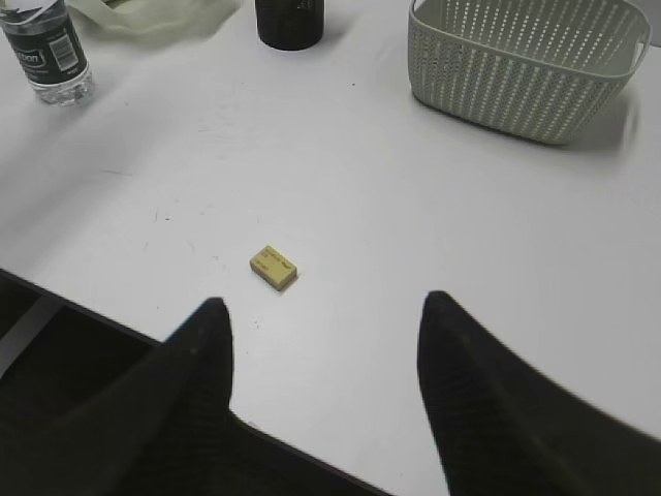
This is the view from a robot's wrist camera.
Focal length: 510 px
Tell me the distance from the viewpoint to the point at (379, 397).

I'd estimate 33.3 centimeters.

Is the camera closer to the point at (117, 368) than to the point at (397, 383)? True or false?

False.

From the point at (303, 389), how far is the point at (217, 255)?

Estimated: 12.9 centimeters.

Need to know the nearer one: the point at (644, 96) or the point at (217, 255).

The closer one is the point at (217, 255).

